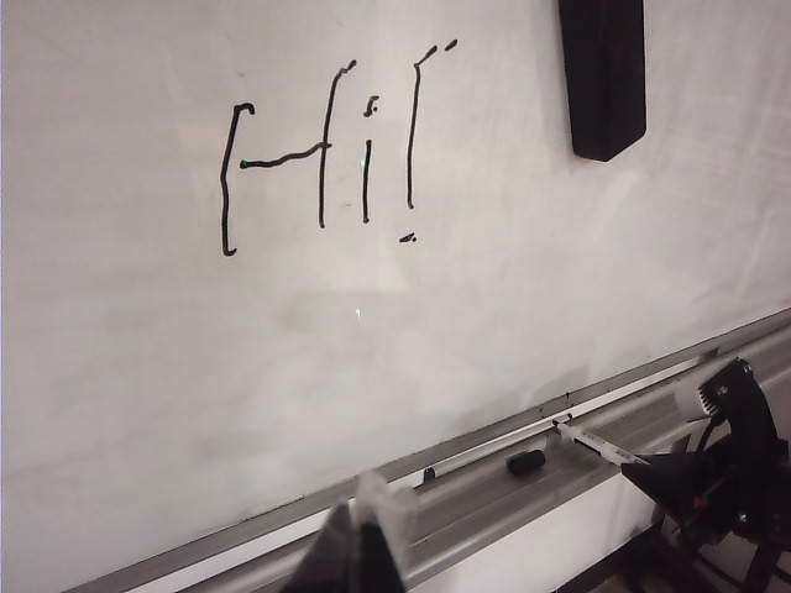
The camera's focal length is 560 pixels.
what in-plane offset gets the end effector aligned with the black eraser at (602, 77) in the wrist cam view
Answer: 5.3 in to the right, then 1.1 in up.
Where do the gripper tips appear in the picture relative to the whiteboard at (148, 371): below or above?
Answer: Below.
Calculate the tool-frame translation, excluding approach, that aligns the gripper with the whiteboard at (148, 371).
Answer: 4.9 in to the left, then 3.7 in down.
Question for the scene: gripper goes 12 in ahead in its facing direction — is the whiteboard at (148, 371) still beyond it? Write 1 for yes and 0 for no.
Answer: 0
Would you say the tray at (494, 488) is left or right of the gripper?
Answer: Right.
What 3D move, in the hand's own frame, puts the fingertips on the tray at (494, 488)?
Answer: 3.2 in to the right, then 11.6 in down, then 10.9 in forward.
